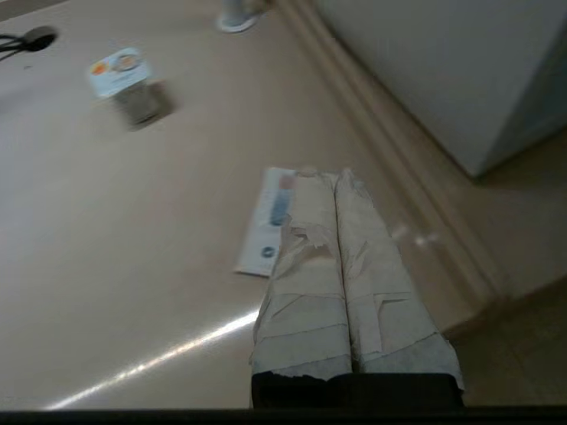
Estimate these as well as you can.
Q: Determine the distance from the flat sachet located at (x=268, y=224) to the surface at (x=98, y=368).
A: They're about 20.1 cm apart.
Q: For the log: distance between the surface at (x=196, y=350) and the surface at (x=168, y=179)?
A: Approximately 19.1 cm.
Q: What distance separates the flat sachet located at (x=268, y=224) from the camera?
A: 39.0 cm.
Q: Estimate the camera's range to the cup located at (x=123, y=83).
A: Roughly 43.4 cm.
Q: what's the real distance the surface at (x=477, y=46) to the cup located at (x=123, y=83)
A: They're about 36.0 cm apart.
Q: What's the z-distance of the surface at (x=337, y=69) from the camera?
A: Approximately 44.9 cm.
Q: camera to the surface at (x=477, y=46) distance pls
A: 29.1 cm from the camera.
